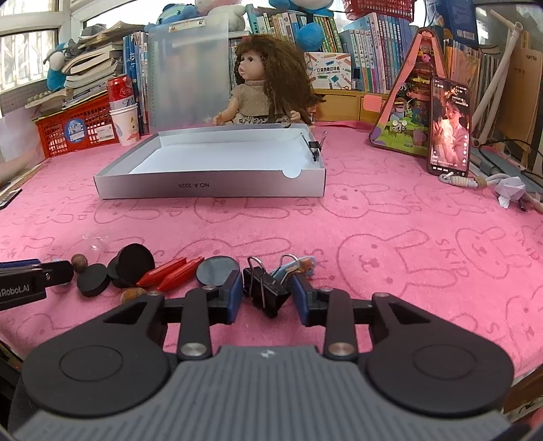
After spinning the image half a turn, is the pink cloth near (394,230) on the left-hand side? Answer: yes
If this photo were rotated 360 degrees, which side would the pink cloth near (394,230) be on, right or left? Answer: right
